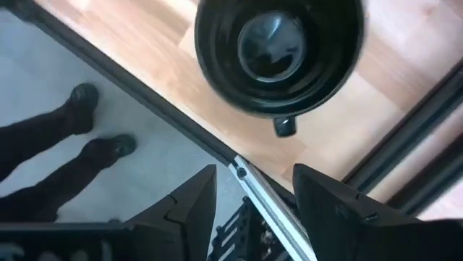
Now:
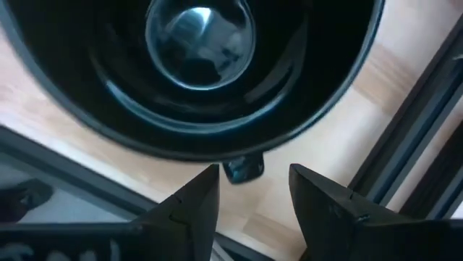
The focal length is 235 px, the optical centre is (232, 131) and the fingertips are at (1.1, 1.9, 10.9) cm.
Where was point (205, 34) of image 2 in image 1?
[273, 36]
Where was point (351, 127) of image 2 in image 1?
[370, 117]
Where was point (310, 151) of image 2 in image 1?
[336, 129]
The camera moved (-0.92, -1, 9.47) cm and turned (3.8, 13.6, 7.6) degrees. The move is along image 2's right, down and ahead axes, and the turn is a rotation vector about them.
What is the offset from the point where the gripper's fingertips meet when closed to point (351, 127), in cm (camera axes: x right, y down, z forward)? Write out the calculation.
Match in image 1: (370, 117)
Lens distortion: small
Without the rotation = (370, 117) rotated by (-3.8, -13.6, -7.6) degrees = (301, 120)
Parallax in x = 301 - 351 = -50 px
Pixels from centre = 301 - 232 = 69 px
Depth = (focal length * move right - pixels from centre * move ahead) / parallax = (235 * (-0.92) - 69 * 9.47) / (-50) = (-216.2 - 653.43) / (-50) = -869.63 / (-50) = 17.4 cm
Right of the camera = (x - centre x) * depth / focal length = (351 - 232) * 17.4 / 235 = 8.8 cm
Down from the camera = (y - centre y) * depth / focal length = (127 - 131) * 17.4 / 235 = -0.3 cm
Offset = (right, down, depth) - fingertips = (8.8, -0.3, 17.4) - (1.1, 1.9, 10.9) = (7.7, -2.2, 6.5) cm
Between the fingers? no
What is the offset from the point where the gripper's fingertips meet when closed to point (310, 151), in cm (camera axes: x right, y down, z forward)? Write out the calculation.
Match in image 1: (336, 129)
Lens distortion: small
Without the rotation = (336, 129) rotated by (-3.8, -13.6, -7.6) degrees = (275, 135)
Parallax in x = 275 - 310 = -35 px
Pixels from centre = 275 - 232 = 43 px
Depth = (focal length * move right - pixels from centre * move ahead) / parallax = (235 * (-0.92) - 43 * 9.47) / (-35) = (-216.2 - 407.21) / (-35) = -623.41 / (-35) = 17.8 cm
Right of the camera = (x - centre x) * depth / focal length = (310 - 232) * 17.8 / 235 = 5.9 cm
Down from the camera = (y - centre y) * depth / focal length = (151 - 131) * 17.8 / 235 = 1.5 cm
Offset = (right, down, depth) - fingertips = (5.9, 1.5, 17.8) - (1.1, 1.9, 10.9) = (4.8, -0.4, 6.9) cm
Between the fingers? no
